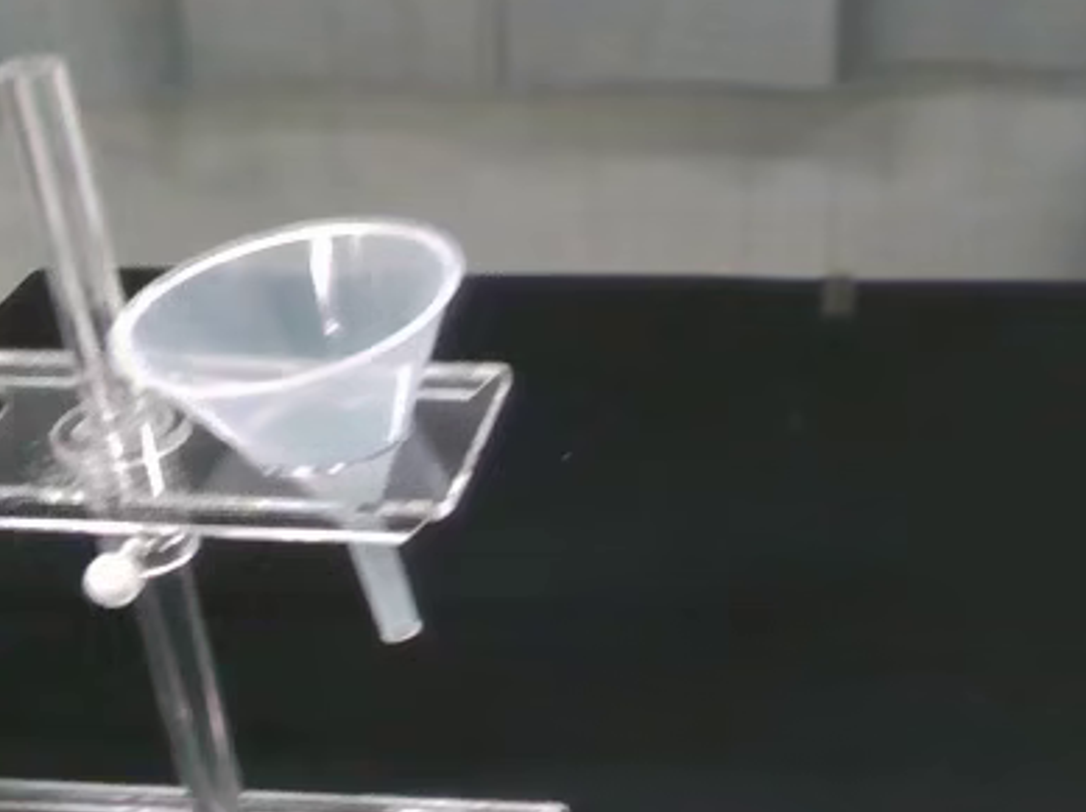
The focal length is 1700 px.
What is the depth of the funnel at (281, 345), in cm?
46.7
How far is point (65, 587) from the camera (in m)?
0.72
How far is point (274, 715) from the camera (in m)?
0.64
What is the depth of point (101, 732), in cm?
63.5
